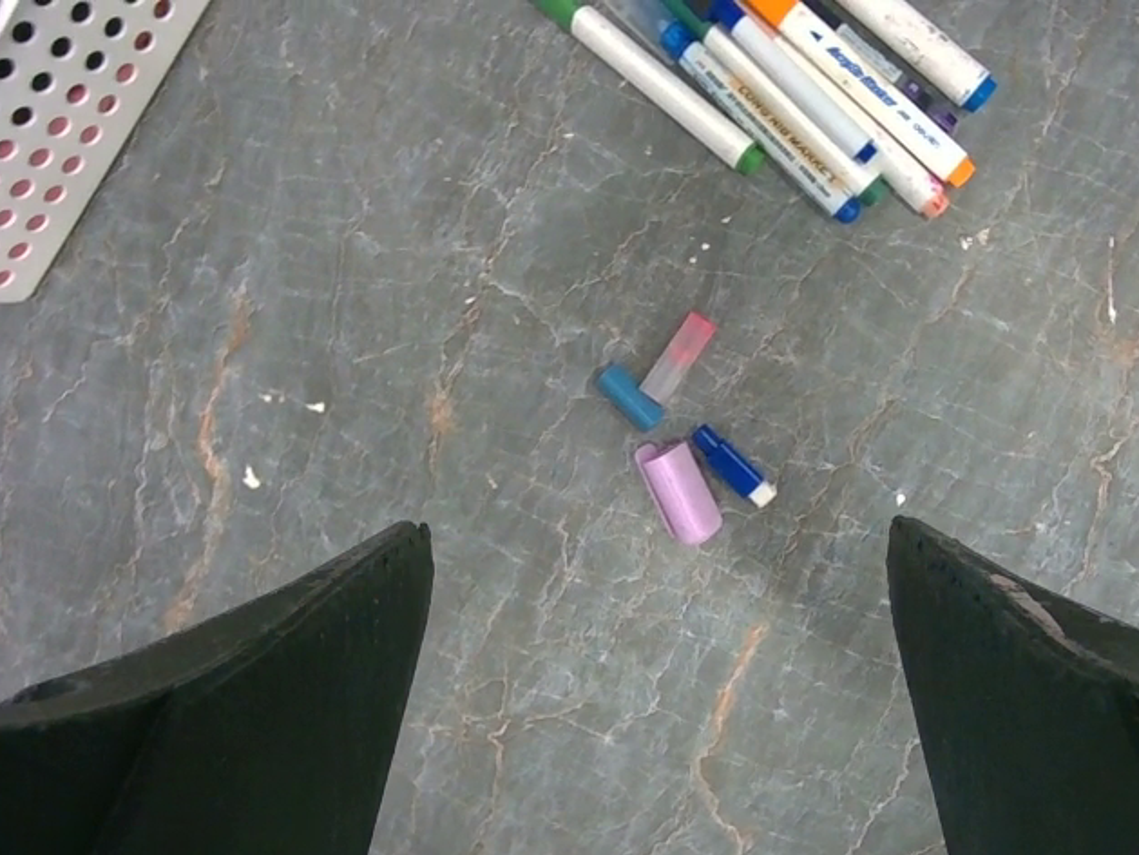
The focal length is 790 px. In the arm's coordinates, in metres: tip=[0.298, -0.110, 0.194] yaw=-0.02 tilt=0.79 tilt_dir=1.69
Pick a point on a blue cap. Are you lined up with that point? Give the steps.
Blue cap: pixel (640, 408)
Spot straight below the gripper: (716, 437)
Error right in the picture ~ -0.031 m
Error up in the picture ~ 0.012 m
Picture right, in the arm's axes = (cos(yaw), sin(yaw)) = (cos(-0.02), sin(-0.02)) = (1.000, -0.020)
Picture up, in the arm's axes = (-sin(yaw), cos(yaw)) = (0.020, 1.000)
Move = error right * picture right + error up * picture up = -0.031 * (1.000, -0.020) + 0.012 * (0.020, 1.000) = (-0.031, 0.013) m
Target = tip + move = (0.298, -0.110) + (-0.031, 0.013) = (0.267, -0.097) m
Distance to move = sqrt((-0.031)**2 + 0.013**2) = 0.034 m
Lined up (within 0.02 m)? 0.034 >= 0.02, so no
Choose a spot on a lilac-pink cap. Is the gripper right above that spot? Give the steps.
Lilac-pink cap: pixel (667, 462)
Spot straight below the gripper: (716, 437)
Error right in the picture ~ -0.019 m
Error up in the picture ~ -0.008 m
Picture right, in the arm's axes = (cos(yaw), sin(yaw)) = (cos(-0.02), sin(-0.02)) = (1.000, -0.020)
Picture up, in the arm's axes = (-sin(yaw), cos(yaw)) = (0.020, 1.000)
Move = error right * picture right + error up * picture up = -0.019 * (1.000, -0.020) + (-0.008) * (0.020, 1.000) = (-0.019, -0.008) m
Target = tip + move = (0.298, -0.110) + (-0.019, -0.008) = (0.279, -0.118) m
Distance to move = sqrt((-0.019)**2 + (-0.008)**2) = 0.021 m
Lined up (within 0.02 m)? 0.021 >= 0.02, so no
